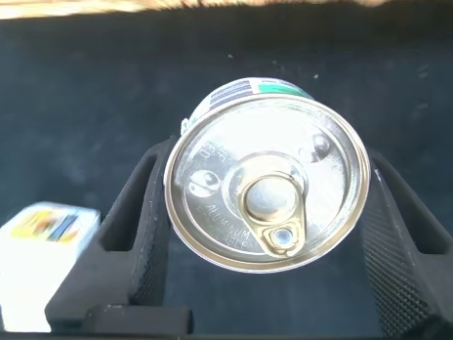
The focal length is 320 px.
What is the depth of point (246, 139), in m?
0.10
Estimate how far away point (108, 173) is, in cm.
19.1
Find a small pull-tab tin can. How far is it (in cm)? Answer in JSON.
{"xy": [267, 177], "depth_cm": 10.5}
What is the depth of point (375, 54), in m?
0.17
